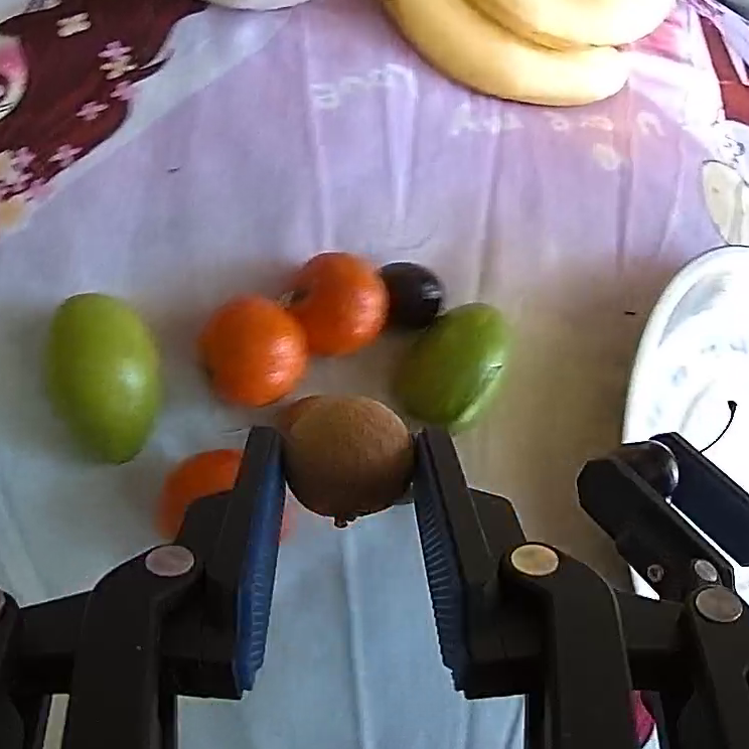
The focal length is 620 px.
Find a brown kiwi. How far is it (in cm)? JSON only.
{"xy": [348, 457], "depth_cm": 10.9}
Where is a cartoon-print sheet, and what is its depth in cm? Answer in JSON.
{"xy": [246, 140], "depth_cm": 24.6}
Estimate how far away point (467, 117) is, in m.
0.29
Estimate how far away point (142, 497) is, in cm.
19.0
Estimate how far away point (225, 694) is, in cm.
6.5
